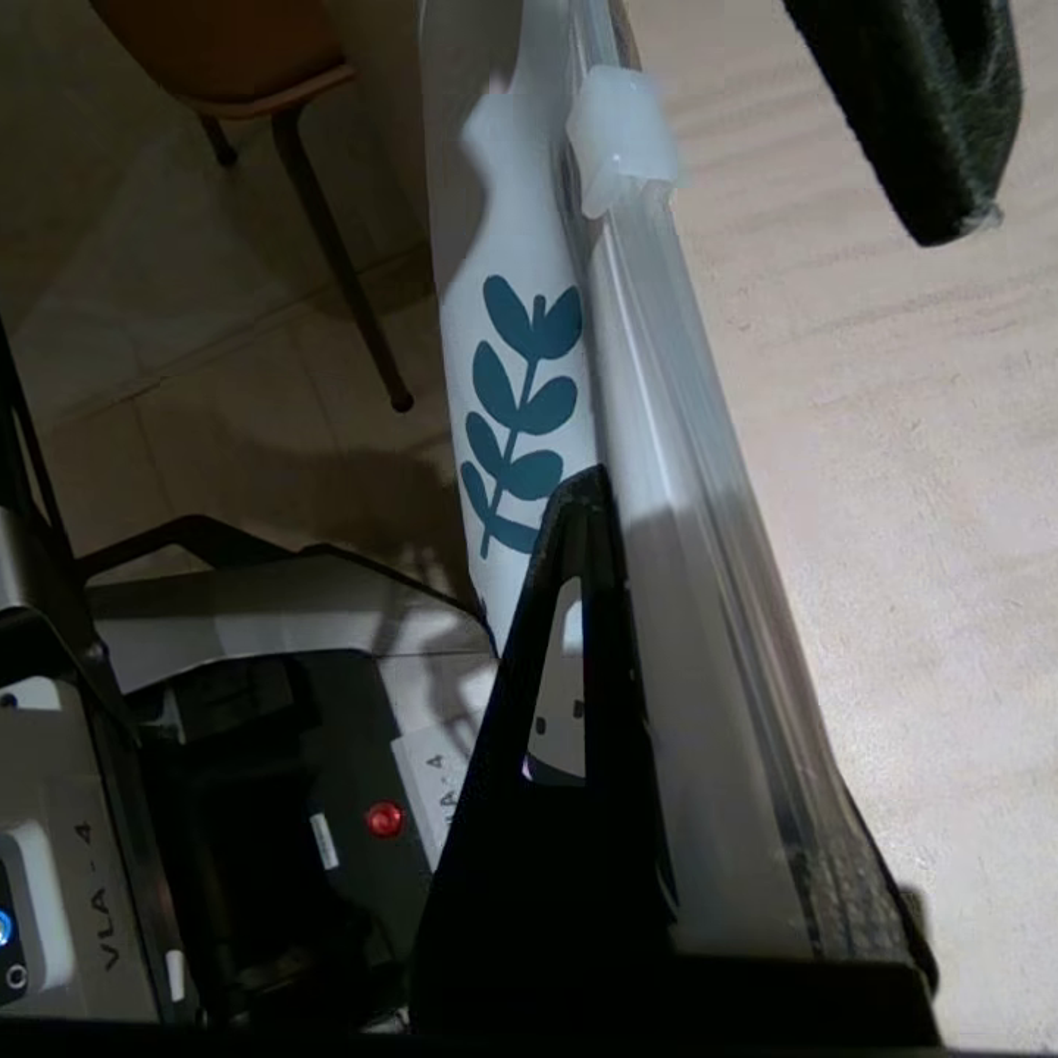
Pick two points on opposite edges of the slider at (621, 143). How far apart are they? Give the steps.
Real size ≈ 1.2 cm
Edge pixels: (606, 65), (633, 200)
Apparent size = √((633 − 606)² + (200 − 65)²) = 138 px
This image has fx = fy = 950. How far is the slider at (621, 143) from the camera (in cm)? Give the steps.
Depth = focal length × real size / apparent size = 950 × 1.2 / 138 = 8.3 cm
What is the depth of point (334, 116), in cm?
115.8
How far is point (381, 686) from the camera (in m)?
0.73
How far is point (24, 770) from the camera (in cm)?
37.3
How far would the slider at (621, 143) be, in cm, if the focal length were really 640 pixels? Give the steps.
Depth = focal length × real size / apparent size = 640 × 1.2 / 138 = 5.6 cm
